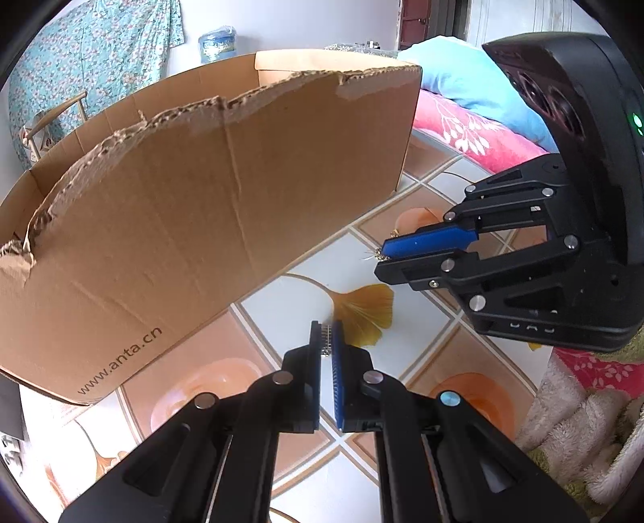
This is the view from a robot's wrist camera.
The point at (254,349) has a depth from the camera of 12.2 cm.
From where the picture was taken, the point at (424,263) is about 11.9 cm away.
Subtracting the depth of the point at (294,126) from that of the point at (409,223) gives 9.0 cm.
The distance separating the point at (338,377) and the point at (215,179) is roughly 8.4 cm.
The distance from the point at (409,223) to the point at (294,126) is 12.1 cm.
The point at (151,186) is at a depth of 6.2 cm.
Measured from the camera, the point at (215,179) is 7.9 cm away.
The depth of the point at (338,377) is 8.1 cm.
